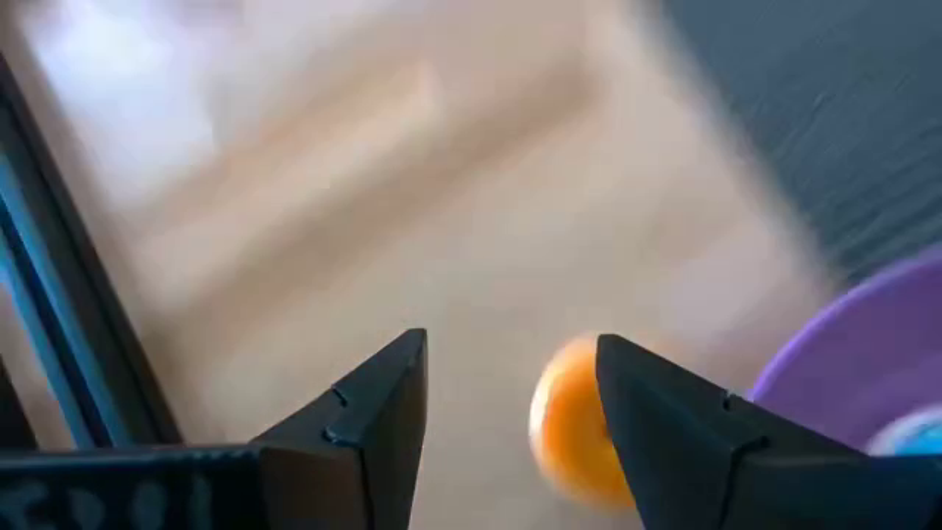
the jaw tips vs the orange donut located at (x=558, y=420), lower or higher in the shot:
higher
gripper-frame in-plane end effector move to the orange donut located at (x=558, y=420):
20 millimeters to the right; 54 millimeters down
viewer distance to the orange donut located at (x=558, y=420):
172 millimeters
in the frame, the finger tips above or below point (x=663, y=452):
above
